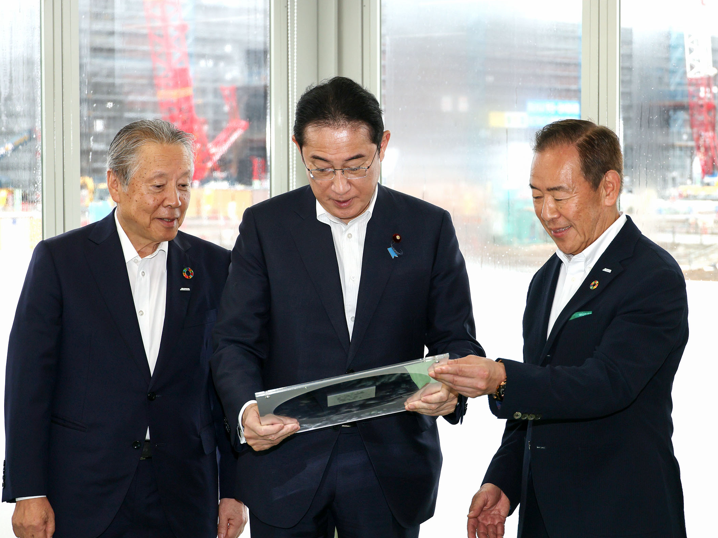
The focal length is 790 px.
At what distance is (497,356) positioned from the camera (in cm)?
384

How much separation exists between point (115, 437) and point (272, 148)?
7.11 ft

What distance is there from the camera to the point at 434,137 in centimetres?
393

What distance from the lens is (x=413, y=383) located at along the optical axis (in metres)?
1.92

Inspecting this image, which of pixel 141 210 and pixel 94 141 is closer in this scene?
pixel 141 210

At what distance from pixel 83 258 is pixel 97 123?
129cm

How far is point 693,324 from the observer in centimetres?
334

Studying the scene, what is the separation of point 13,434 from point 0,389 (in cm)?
119

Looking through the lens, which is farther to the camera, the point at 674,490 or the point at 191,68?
the point at 191,68

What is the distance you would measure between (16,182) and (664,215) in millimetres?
2724

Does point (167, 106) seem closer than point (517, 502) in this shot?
No

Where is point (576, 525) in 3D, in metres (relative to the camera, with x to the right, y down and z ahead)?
(0.54, 0.64, 1.99)

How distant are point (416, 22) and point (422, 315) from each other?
2.21 metres

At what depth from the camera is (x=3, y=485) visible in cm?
220

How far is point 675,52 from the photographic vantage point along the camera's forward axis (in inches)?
132

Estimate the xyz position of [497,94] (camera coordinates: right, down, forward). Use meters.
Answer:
(0.65, -0.82, 3.73)

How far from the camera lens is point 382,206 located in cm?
223

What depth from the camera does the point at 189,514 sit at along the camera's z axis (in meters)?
2.29

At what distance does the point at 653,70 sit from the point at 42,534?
2.91m

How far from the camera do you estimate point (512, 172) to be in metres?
3.73

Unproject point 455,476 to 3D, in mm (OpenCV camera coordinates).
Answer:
(469, 1013, 3856)
